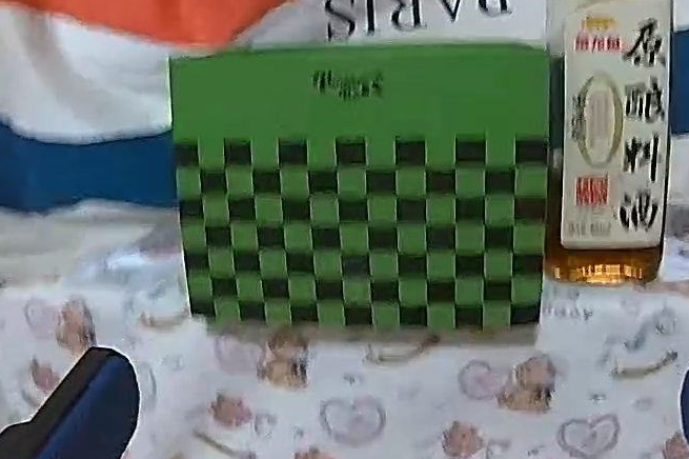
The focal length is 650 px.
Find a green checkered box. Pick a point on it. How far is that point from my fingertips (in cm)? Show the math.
Where the fingertips would meet: pixel (403, 335), depth ≈ 13.1 cm
Green checkered box: pixel (358, 188), depth ≈ 28.5 cm
Forward = object depth - fingertip depth = 28.5 - 13.1 = 15.4 cm
Right of the fingertips ≈ -2.0 cm
Down from the fingertips ≈ -2.5 cm
Total distance = √(forward² + right² + down²) = √(15.4² + (-2.0)² + (-2.5)²) = 15.7 cm
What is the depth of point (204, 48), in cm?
35.4
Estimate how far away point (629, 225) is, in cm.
33.5
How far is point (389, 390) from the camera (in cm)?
32.6
